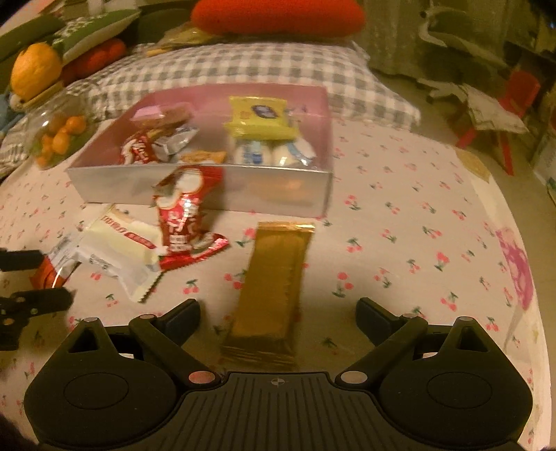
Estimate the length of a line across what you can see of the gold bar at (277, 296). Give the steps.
Real size ≈ 3.8 cm
Opposite edges: (240, 291), (300, 299)
Size in the image = √((300 - 240)² + (299 - 291)²) = 61 px
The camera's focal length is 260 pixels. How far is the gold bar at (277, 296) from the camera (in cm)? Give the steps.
Depth = focal length × real size / size in the image = 260 × 3.8 / 61 = 16.2 cm
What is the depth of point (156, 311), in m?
0.153
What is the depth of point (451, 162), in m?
0.270
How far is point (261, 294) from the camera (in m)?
0.161
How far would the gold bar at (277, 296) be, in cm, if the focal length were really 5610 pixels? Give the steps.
Depth = focal length × real size / size in the image = 5610 × 3.8 / 61 = 349.5 cm
